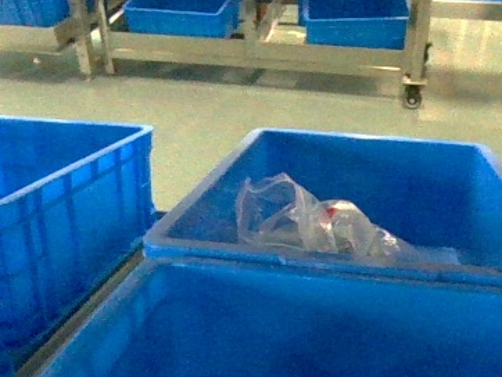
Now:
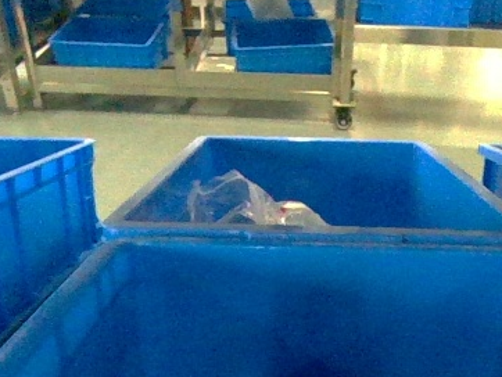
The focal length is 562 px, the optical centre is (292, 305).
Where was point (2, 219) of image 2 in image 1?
[58, 213]
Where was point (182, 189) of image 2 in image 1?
[232, 187]
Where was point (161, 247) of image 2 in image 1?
[198, 269]
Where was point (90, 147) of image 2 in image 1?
[149, 135]
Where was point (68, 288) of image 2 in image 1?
[102, 317]
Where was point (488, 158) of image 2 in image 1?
out of view
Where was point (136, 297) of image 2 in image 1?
[172, 314]
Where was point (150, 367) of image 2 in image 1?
out of view
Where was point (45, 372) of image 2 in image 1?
out of view
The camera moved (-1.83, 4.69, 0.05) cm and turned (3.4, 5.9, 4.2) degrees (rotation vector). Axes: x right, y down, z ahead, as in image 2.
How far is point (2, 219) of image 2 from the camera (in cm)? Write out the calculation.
Match in image 1: (58, 213)
Lens distortion: small
With the camera's turn undone = (58, 213) rotated by (-3.4, -5.9, -4.2) degrees = (-16, 263)
Disparity in y = 263 - 219 = 44 px
Pixels from centre = 263 - 305 = -42 px
Depth = (focal length * move down - pixels from centre * move ahead) / disparity = (562 * 4.69 - (-42) * 0.05) / 44 = (2635.78 - (-2.1)) / 44 = 2637.88 / 44 = 60.0 cm
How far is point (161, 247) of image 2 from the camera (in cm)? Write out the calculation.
Match in image 1: (198, 269)
Lens distortion: small
With the camera's turn undone = (198, 269) rotated by (-3.4, -5.9, -4.2) degrees = (136, 311)
Disparity in y = 311 - 247 = 64 px
Pixels from centre = 311 - 305 = 6 px
Depth = (focal length * move down - pixels from centre * move ahead) / disparity = (562 * 4.69 - 6 * 0.05) / 64 = (2635.78 - 0.3) / 64 = 2635.48 / 64 = 41.2 cm
